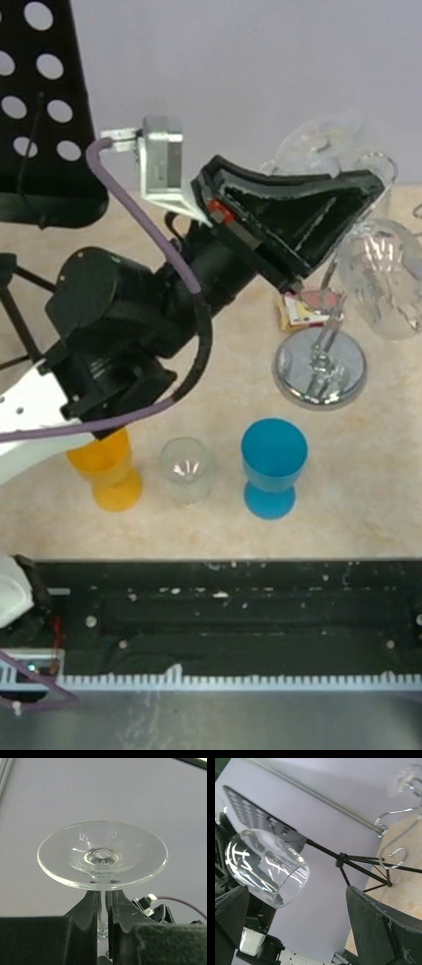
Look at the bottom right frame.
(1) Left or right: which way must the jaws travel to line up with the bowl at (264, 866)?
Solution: left
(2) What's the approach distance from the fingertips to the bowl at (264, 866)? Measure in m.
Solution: 0.033
